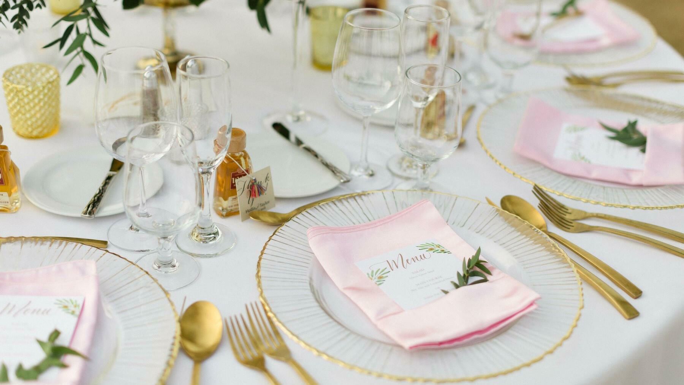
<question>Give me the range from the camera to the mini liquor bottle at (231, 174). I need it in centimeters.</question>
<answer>110.0cm.</answer>
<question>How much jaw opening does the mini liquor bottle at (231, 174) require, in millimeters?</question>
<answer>38mm.</answer>
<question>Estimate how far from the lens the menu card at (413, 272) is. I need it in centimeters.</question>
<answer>100.5cm.</answer>
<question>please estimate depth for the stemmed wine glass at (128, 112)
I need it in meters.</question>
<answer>1.033m.</answer>
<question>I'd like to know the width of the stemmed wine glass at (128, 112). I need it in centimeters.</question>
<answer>8.5cm.</answer>
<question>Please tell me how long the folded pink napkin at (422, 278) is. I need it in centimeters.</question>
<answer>22.7cm.</answer>
